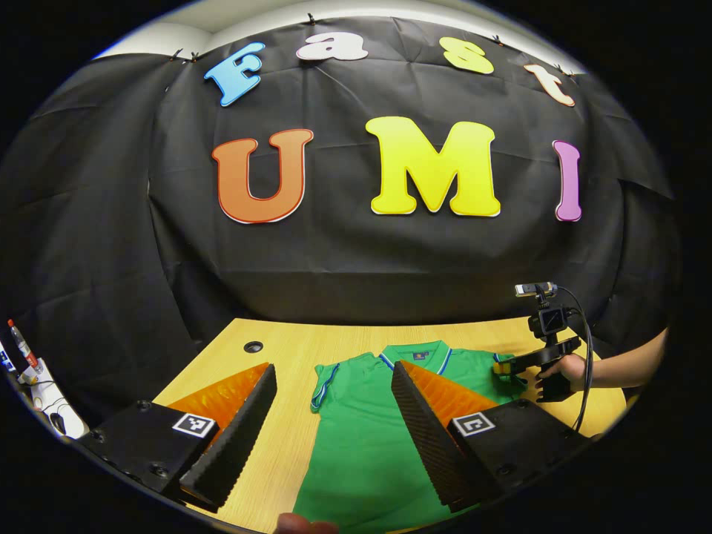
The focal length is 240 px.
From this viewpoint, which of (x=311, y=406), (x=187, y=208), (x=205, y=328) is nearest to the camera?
(x=311, y=406)

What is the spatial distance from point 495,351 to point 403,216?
450 mm

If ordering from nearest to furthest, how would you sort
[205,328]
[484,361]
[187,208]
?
1. [484,361]
2. [187,208]
3. [205,328]

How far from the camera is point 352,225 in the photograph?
579 mm

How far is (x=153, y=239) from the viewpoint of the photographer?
1.730 feet

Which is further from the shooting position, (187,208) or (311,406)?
(187,208)

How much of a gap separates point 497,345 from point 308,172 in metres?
0.700

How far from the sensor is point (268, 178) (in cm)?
56.3

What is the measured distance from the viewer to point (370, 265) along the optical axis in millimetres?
600

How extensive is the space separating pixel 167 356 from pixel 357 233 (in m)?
0.778

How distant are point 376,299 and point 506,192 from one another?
495mm

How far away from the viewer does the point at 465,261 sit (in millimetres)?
582

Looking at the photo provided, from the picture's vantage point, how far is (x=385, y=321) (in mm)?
652

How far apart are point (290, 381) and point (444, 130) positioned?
0.775 metres

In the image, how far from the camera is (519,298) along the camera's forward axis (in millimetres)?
603

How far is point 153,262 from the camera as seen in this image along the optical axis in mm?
535

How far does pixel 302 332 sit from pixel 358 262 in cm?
26.7

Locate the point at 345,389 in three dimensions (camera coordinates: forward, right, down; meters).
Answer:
(0.413, -0.017, 0.277)

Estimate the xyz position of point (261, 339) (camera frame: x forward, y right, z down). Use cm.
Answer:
(57.8, -25.4, 22.3)

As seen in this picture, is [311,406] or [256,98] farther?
[256,98]

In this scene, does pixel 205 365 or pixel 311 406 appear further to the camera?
pixel 205 365

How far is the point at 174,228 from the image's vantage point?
0.562 meters

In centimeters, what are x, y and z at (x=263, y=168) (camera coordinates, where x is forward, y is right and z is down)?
(55.7, -24.4, -30.5)
